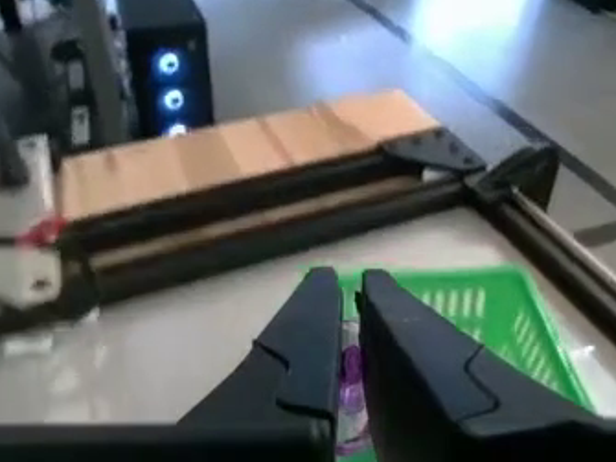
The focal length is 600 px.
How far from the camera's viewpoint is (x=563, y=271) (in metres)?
0.36

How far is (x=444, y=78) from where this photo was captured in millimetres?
2397

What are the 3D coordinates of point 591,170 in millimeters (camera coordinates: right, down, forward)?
(899, -194, 1889)

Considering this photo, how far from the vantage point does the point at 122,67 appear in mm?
1684

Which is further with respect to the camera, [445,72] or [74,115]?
[445,72]

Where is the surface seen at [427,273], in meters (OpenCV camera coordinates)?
(0.058, 0.020, 0.293)

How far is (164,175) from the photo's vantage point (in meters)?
0.46

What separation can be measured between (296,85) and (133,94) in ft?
2.75

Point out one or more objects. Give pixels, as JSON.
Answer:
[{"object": "tiny purple trinket", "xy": [352, 385]}]

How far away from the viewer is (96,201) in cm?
42.1

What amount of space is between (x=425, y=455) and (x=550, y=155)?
1.284ft

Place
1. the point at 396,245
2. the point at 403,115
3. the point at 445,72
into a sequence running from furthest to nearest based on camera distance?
1. the point at 445,72
2. the point at 403,115
3. the point at 396,245

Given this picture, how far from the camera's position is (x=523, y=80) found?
2.39 m

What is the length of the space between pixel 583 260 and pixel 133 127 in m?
1.59

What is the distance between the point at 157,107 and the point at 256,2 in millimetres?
1644

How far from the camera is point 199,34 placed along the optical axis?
64.89 inches

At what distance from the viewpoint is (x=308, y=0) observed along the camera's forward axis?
3144 mm

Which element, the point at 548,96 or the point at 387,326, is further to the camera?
the point at 548,96
